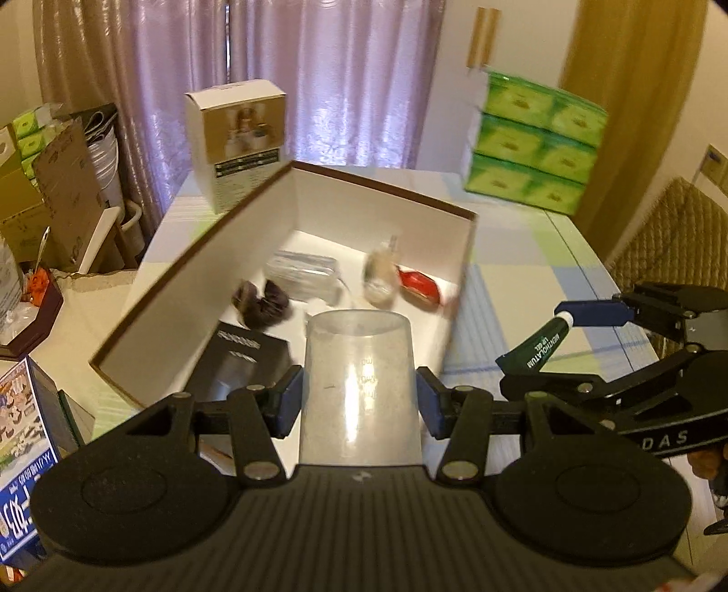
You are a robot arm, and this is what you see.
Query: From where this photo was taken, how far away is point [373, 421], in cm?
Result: 12.2
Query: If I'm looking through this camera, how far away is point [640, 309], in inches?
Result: 6.4
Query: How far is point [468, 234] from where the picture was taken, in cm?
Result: 37.8
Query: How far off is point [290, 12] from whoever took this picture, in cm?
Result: 98.0
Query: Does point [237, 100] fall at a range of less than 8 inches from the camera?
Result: no
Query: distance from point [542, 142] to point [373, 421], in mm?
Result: 643
